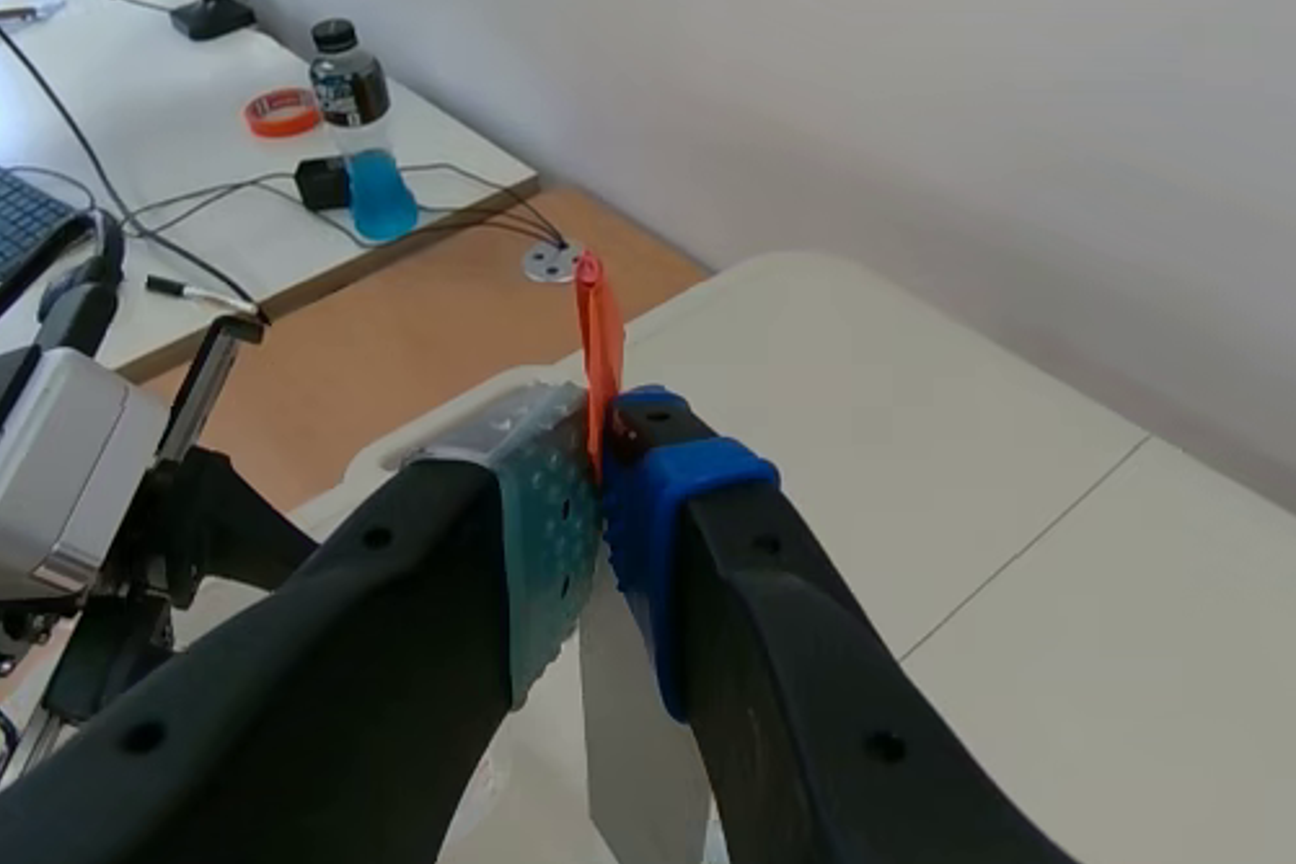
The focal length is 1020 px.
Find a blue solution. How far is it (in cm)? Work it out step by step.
Location: (384, 205)
Endpoints: (365, 151), (394, 237)
Apparent size = sqrt((394 - 365)**2 + (237 - 151)**2) = 91 px
True size ~ 9.2 cm
Distance from the camera = focal length * true size / apparent size = 1020 * 9.2 / 91 = 103.1 cm
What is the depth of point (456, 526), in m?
0.093
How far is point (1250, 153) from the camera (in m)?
0.572
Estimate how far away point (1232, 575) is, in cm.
48.7
